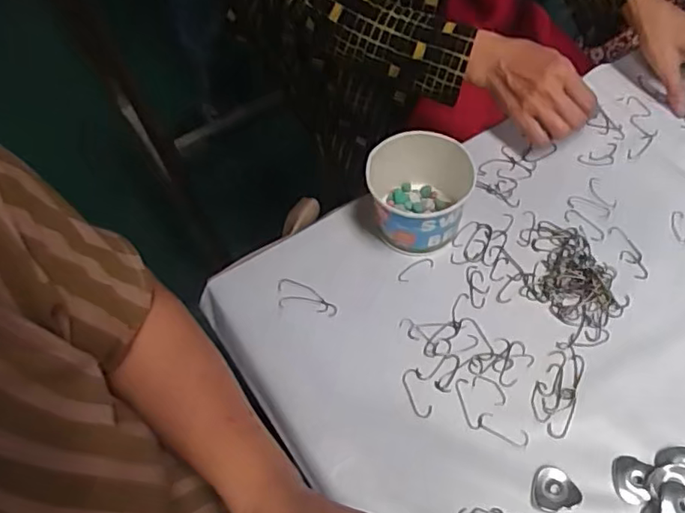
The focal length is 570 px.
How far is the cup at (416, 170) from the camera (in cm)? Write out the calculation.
Opposite edges: (420, 130), (420, 253)
Actual span ~ 11.4 cm
Apparent span = 253 - 130 = 123 px
Depth = focal length * actual span / apparent span = 570 * 11.4 / 123 = 52.8 cm
